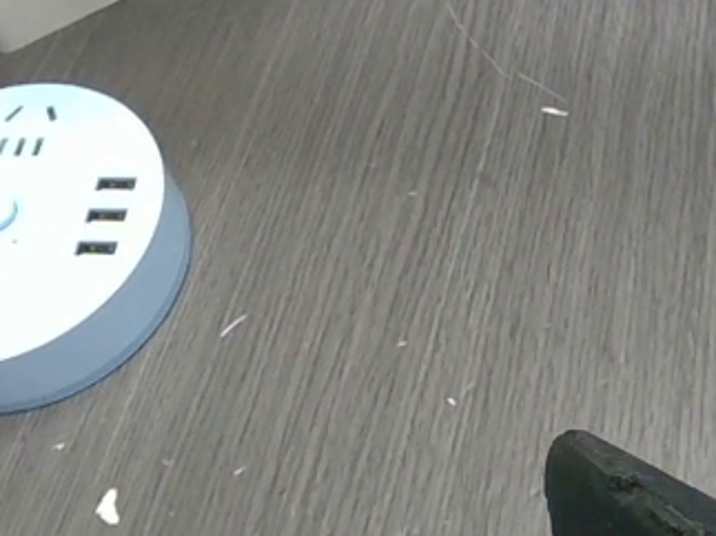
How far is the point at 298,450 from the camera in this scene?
0.253 m

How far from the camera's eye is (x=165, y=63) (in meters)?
0.369

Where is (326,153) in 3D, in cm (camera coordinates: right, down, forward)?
(-1.1, -3.7, 32.2)

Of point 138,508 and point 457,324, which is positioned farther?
point 457,324

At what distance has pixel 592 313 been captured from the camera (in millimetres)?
265

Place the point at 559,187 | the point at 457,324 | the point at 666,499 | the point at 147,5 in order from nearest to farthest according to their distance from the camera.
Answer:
1. the point at 666,499
2. the point at 457,324
3. the point at 559,187
4. the point at 147,5

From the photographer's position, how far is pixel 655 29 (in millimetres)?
332

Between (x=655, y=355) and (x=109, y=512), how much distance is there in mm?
150

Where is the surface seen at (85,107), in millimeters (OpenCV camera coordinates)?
(-88, -51, 305)

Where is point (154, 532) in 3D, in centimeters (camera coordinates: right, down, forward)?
(-5.4, 7.0, 24.4)

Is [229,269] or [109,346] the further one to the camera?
[229,269]

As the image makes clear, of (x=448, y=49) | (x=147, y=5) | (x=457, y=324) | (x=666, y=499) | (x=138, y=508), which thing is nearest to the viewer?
(x=666, y=499)

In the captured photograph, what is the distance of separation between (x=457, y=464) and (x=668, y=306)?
0.072m

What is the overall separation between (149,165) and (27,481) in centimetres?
10.0

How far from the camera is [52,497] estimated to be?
0.841ft

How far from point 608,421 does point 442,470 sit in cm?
4.3

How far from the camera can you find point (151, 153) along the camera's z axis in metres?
0.290

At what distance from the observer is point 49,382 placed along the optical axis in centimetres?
26.8

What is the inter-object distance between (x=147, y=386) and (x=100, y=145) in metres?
0.078

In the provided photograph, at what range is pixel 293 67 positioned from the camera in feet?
1.161

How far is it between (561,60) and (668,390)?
0.130 m

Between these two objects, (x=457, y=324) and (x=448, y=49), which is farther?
(x=448, y=49)

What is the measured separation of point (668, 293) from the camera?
26.6cm
